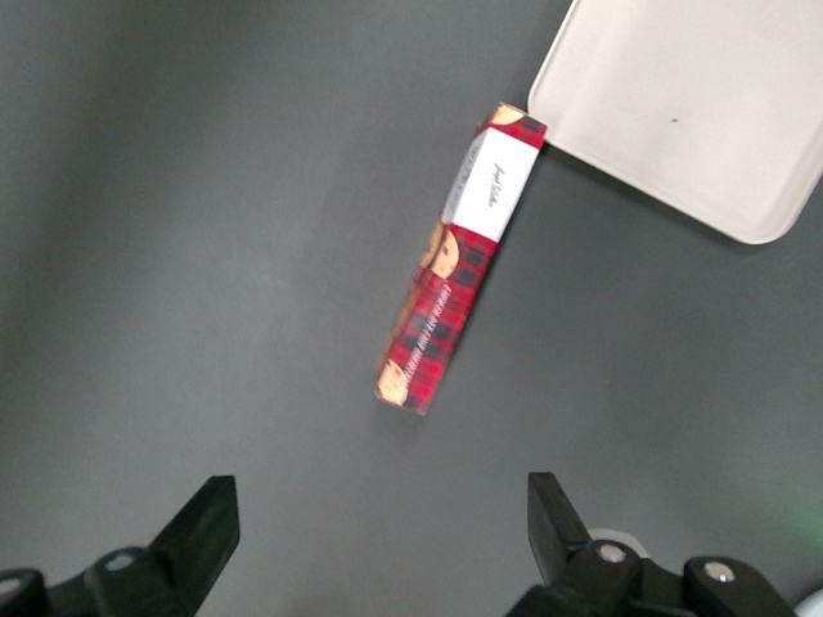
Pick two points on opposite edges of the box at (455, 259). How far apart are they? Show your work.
True size ~ 23.4 cm
Edges: (394, 403), (520, 111)
Size in the image = sqrt((520 - 394)**2 + (403 - 111)**2) = 318 px
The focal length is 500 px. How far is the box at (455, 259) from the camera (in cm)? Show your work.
Depth = focal length * true size / size in the image = 500 * 23.4 / 318 = 36.8 cm
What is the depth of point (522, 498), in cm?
49.2
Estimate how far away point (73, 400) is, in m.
0.463
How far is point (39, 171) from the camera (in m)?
0.429
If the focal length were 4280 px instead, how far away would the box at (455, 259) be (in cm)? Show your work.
Depth = focal length * true size / size in the image = 4280 * 23.4 / 318 = 314.9 cm
